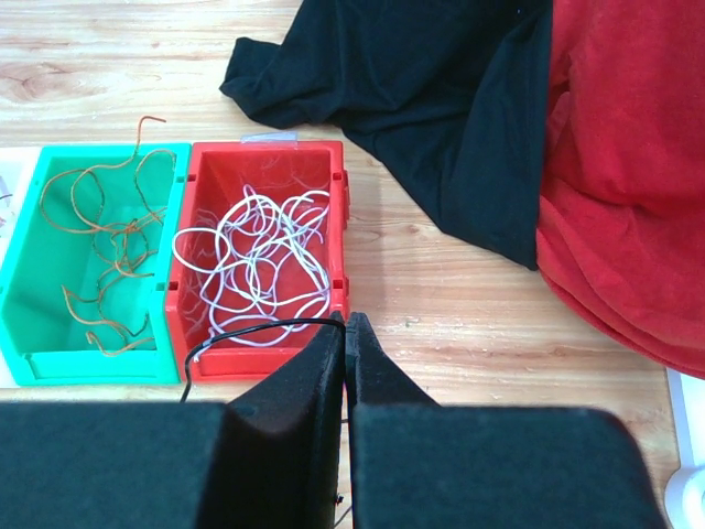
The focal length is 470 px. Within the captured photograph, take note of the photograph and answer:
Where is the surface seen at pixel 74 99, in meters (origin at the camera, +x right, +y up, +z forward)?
(-0.296, 0.175, 0.508)

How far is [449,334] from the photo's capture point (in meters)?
0.385

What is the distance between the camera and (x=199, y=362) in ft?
1.110

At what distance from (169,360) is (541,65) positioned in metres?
0.332

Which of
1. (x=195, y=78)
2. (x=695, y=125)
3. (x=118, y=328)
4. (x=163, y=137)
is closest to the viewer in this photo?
(x=695, y=125)

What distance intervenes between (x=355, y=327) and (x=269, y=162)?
0.282 meters

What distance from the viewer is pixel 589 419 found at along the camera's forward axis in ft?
0.108

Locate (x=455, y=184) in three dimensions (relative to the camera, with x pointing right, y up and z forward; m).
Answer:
(0.085, 0.066, 0.387)

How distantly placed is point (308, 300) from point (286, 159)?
4.53 inches

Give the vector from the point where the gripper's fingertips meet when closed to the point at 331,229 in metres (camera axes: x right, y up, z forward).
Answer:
(-0.014, 0.044, 0.193)

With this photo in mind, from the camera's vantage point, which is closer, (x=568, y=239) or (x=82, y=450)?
(x=82, y=450)

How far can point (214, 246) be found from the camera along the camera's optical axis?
37.7cm

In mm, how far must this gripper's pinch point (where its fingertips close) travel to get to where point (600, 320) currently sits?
248

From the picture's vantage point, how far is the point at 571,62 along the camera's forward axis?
318mm

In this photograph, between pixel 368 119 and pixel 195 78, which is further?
pixel 195 78

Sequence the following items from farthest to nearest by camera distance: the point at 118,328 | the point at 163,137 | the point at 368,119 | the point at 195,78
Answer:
the point at 195,78, the point at 163,137, the point at 368,119, the point at 118,328

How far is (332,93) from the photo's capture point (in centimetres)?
43.0

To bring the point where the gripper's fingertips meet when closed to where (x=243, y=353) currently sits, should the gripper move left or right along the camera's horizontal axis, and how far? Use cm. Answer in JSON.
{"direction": "left", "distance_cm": 7.6}

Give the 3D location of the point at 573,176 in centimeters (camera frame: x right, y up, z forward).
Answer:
(18.3, 7.3, 38.5)

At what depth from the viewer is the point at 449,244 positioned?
0.419 metres

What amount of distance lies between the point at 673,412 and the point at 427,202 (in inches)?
10.01

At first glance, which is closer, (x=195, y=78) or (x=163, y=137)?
(x=163, y=137)

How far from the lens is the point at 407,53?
39.6cm

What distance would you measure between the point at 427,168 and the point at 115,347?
309 mm

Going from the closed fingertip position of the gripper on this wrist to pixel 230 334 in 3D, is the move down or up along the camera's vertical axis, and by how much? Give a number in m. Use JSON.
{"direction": "down", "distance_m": 0.033}

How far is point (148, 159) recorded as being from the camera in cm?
37.9

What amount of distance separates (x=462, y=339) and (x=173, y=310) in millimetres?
220
